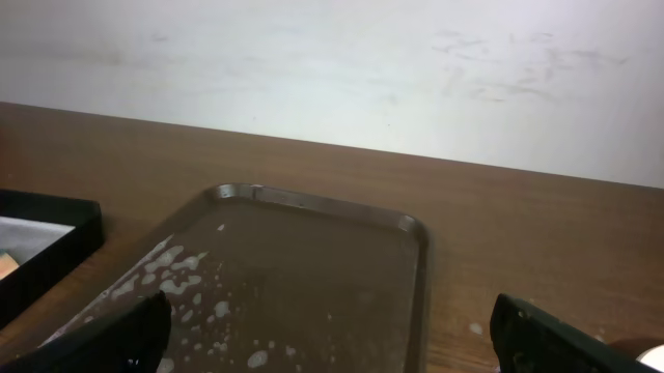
Input: Camera distance of pixel (328, 113) (m)? Roughly is fine.
Output: 0.62 metres or so.
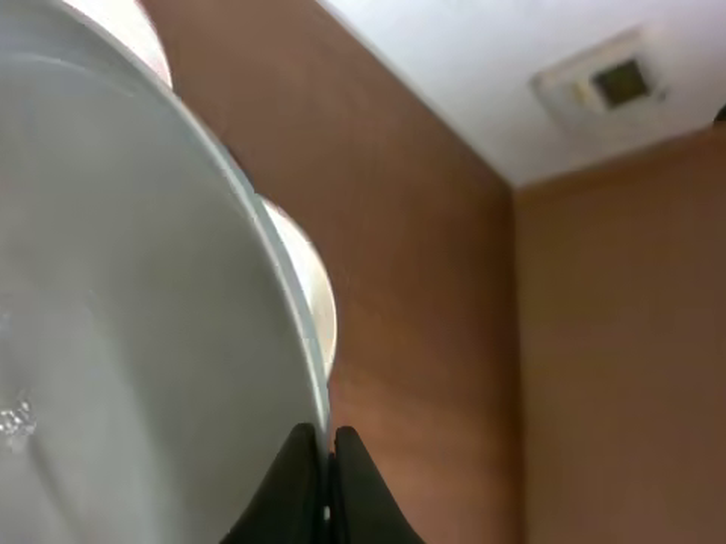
Input: Camera distance of pixel (546, 333) (m)? Roughly is fine.
Output: 0.76 metres or so.
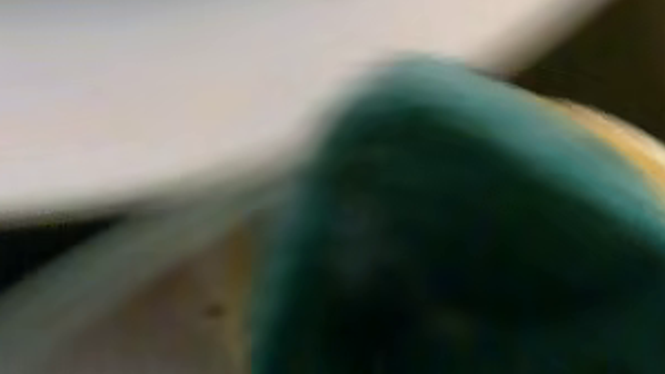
Input: Camera distance of pixel (45, 83) (m)? Roughly is fine.
Output: 0.07 metres or so.
